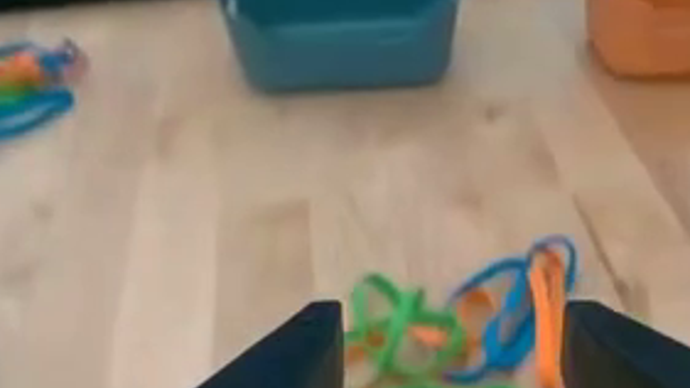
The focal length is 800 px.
In the depth comparison of the spot at pixel (681, 300) and the spot at pixel (359, 65), the closer one is the spot at pixel (681, 300).
From the lens, the spot at pixel (683, 114) is about 47.1 cm away.
Out of the spot at pixel (516, 28) and the spot at pixel (526, 101), closest to the camera is the spot at pixel (526, 101).
For the spot at pixel (84, 259) versus the spot at pixel (116, 141), the deeper object is the spot at pixel (116, 141).
